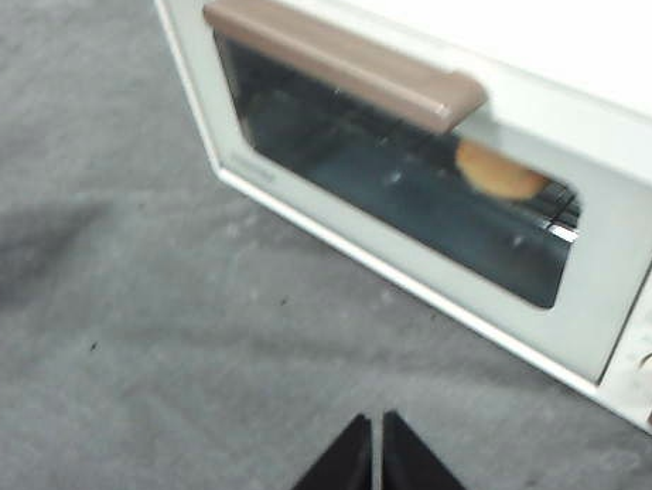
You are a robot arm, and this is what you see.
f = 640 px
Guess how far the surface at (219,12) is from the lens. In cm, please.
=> About 29.6 cm from the camera.
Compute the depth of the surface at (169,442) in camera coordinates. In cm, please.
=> Around 36.5 cm.
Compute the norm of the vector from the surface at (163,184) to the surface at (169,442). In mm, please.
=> Estimated: 213 mm.
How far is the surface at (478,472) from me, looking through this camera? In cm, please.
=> Estimated at 33.1 cm.
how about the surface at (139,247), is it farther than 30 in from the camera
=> No
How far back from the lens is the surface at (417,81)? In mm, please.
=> Somewhere near 243 mm.
